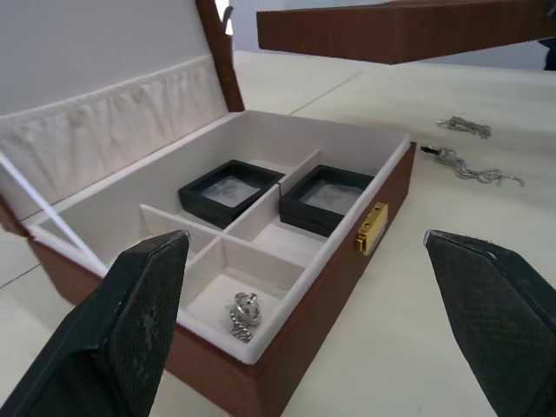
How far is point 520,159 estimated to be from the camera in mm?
338

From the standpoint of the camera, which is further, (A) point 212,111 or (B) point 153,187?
(A) point 212,111

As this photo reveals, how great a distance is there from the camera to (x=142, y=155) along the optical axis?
0.915 feet

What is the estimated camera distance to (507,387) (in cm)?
6.7

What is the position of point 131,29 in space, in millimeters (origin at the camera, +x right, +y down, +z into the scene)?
(-112, -135, 261)

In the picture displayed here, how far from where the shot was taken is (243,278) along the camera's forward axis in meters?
0.225

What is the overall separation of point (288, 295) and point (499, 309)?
8.5 centimetres

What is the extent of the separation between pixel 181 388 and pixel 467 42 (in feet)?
0.911

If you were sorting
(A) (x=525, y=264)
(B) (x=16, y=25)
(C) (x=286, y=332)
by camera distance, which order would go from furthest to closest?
1. (B) (x=16, y=25)
2. (C) (x=286, y=332)
3. (A) (x=525, y=264)

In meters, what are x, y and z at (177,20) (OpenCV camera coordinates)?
(-0.087, -0.161, 0.296)

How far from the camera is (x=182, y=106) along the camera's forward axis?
1.005 feet

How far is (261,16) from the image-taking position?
302mm

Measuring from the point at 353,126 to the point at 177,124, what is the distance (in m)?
0.153

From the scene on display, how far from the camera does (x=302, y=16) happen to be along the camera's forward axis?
0.265 metres

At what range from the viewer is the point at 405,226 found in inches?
10.44

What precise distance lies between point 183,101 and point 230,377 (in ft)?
0.805

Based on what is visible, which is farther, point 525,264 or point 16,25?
point 16,25

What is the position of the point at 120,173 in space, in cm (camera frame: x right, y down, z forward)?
(-11.5, -2.4, 24.9)

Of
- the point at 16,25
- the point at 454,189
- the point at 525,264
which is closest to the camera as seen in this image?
the point at 525,264

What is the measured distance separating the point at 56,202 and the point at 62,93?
0.238 ft

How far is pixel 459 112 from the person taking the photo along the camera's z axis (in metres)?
0.458

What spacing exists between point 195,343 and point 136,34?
241 millimetres

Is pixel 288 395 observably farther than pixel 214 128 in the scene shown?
No
